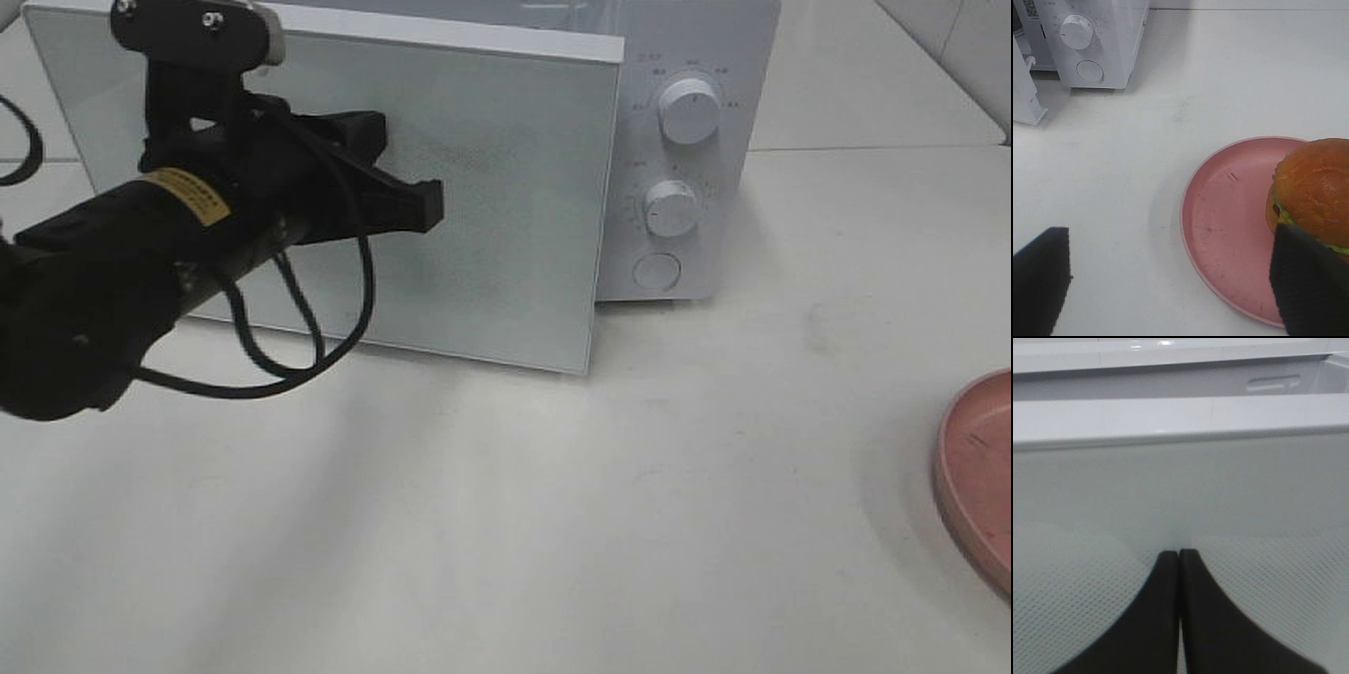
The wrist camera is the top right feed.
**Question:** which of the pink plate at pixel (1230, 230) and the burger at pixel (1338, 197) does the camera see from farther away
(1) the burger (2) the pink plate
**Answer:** (2) the pink plate

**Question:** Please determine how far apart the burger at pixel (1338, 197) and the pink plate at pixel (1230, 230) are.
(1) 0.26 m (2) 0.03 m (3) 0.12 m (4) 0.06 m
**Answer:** (3) 0.12 m

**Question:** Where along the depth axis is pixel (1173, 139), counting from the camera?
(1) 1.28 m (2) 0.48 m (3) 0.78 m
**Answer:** (2) 0.48 m

